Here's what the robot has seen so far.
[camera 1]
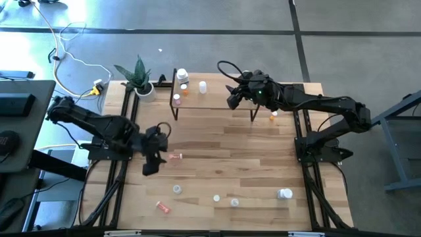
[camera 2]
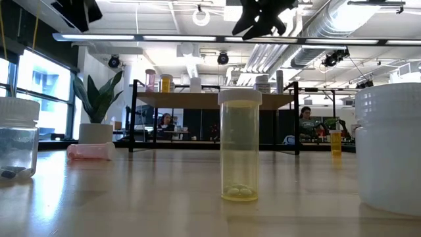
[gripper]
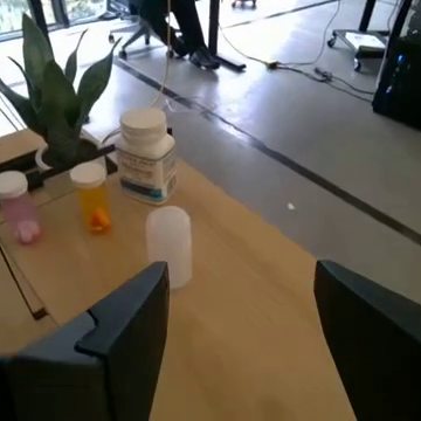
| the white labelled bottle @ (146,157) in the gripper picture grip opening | 5.2 cm |
